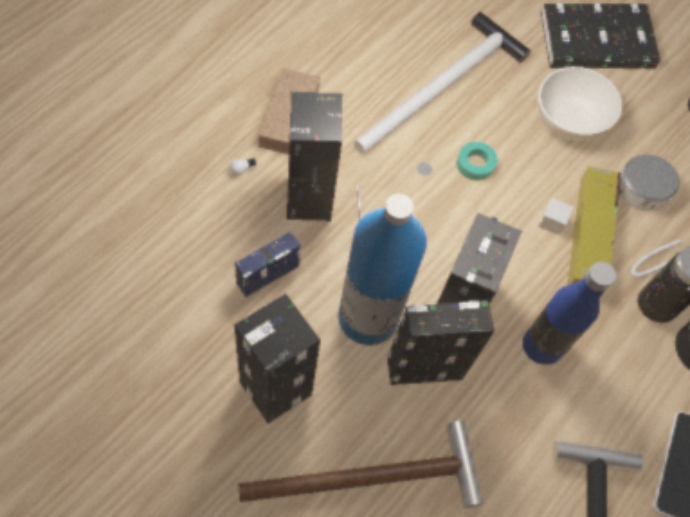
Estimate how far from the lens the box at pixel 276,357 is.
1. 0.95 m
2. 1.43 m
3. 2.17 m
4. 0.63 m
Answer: 1.
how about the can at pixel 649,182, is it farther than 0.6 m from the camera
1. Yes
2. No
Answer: 1.
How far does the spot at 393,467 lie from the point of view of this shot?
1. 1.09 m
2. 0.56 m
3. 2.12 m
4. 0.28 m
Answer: 1.
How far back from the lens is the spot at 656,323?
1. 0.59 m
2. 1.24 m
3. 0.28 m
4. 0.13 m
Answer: 2.
